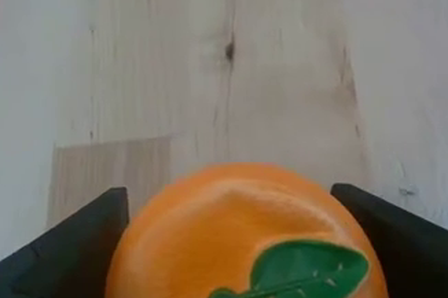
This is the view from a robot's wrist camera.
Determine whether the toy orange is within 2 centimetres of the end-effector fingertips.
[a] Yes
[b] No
b
